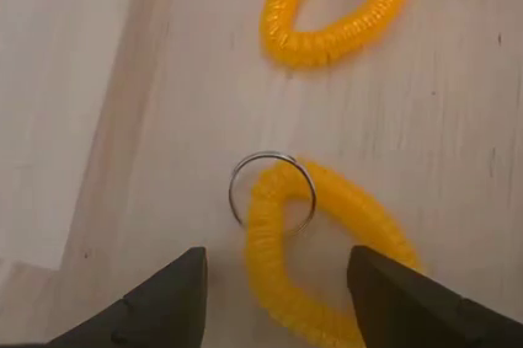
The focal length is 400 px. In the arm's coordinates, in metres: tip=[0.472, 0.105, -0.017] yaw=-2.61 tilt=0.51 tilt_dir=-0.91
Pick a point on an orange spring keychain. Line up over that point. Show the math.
Orange spring keychain: at (316, 256)
Where the gripper would land: (283, 264)
Offset right in the image: about 0.008 m
Offset up in the image: about 0.002 m
Image right, in the arm's axes = (cos(yaw), sin(yaw)) = (cos(-2.61), sin(-2.61)) = (-0.862, -0.507)
Image up, in the arm's axes = (-sin(yaw), cos(yaw)) = (0.507, -0.862)
Move = offset right * image right + offset up * image up = 0.008 * (-0.862, -0.507) + 0.002 * (0.507, -0.862) = (-0.006, -0.006) m
Target = tip + move = (0.472, 0.105) + (-0.006, -0.006) = (0.466, 0.099) m
Length of the move = sqrt((-0.006)^2 + (-0.006)^2) = 0.008 m
Already lined up (within 0.02 m)? 0.008 < 0.02, so yes
